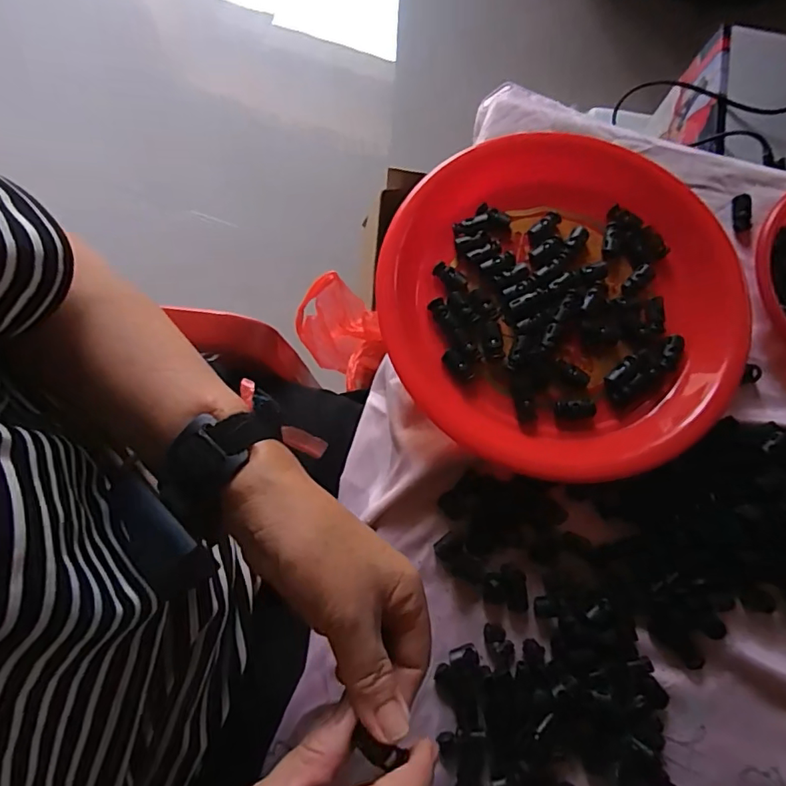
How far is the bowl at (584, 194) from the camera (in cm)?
38.4
